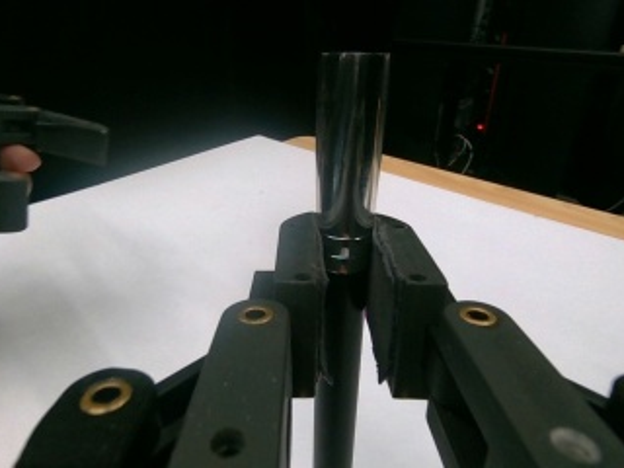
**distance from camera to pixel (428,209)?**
~417 mm

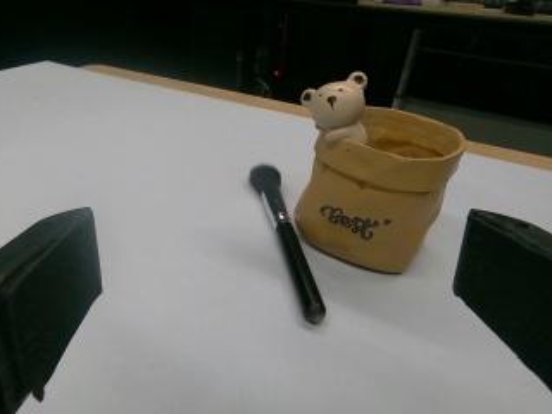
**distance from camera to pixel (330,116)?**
~195 mm

